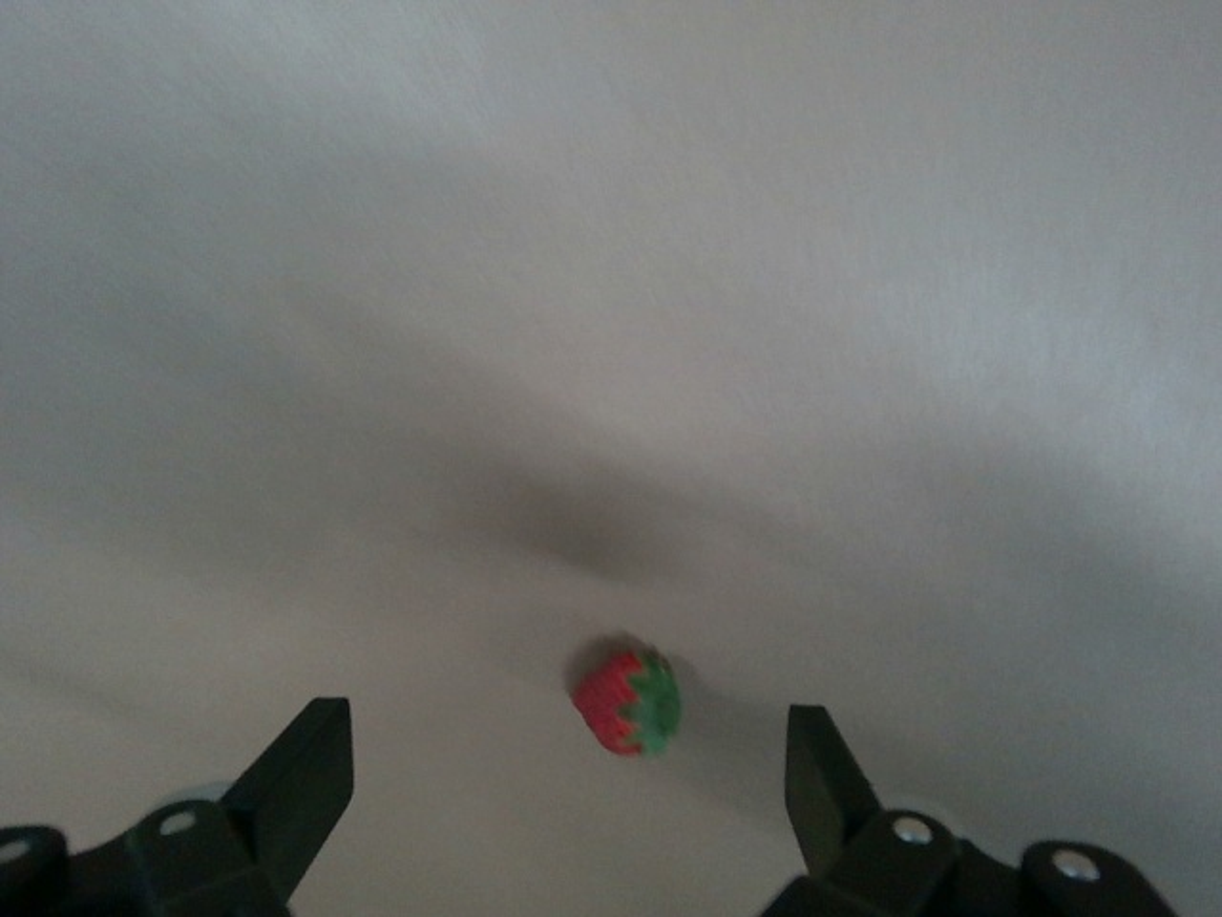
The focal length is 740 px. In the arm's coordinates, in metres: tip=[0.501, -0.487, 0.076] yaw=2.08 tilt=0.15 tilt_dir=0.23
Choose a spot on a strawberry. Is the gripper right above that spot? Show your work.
Strawberry: pixel (625, 698)
Where the gripper would land: (595, 599)
Gap right in the image ≈ 0.010 m
Gap up in the image ≈ -0.026 m
Image right, in the arm's axes = (cos(yaw), sin(yaw)) = (cos(2.08), sin(2.08)) = (-0.487, 0.873)
Image up, in the arm's axes = (-sin(yaw), cos(yaw)) = (-0.873, -0.487)
Move = gap right * image right + gap up * image up = 0.010 * (-0.487, 0.873) + (-0.026) * (-0.873, -0.487) = (0.018, 0.021) m
New position = tip + move = (0.501, -0.487) + (0.018, 0.021) = (0.519, -0.466) m
Length of the move = sqrt(0.018^2 + 0.021^2) = 0.028 m
Lined up (within 0.02 m)? 0.028 >= 0.02, so no
